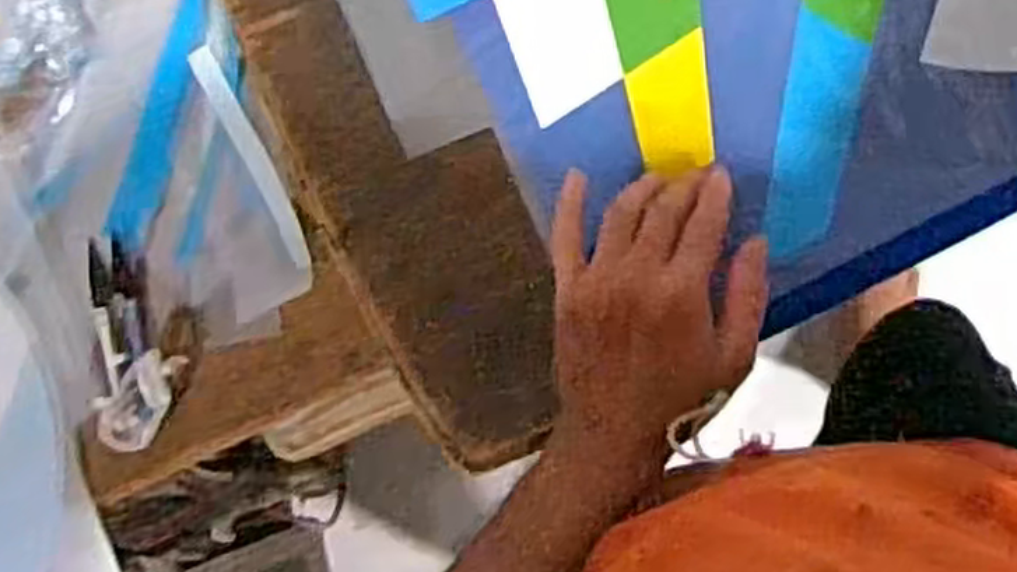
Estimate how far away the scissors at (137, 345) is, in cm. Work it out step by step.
Opposite edges: (112, 238), (120, 453)
Actual span parallel to the image plane ≈ 13.1 cm
Apparent span = √((120 − 112)² + (453 − 238)²) = 215 px
Focal length ≈ 1050 px
Distance = focal length × actual span / apparent span = 1050 × 13.1 / 215 = 64.0 cm
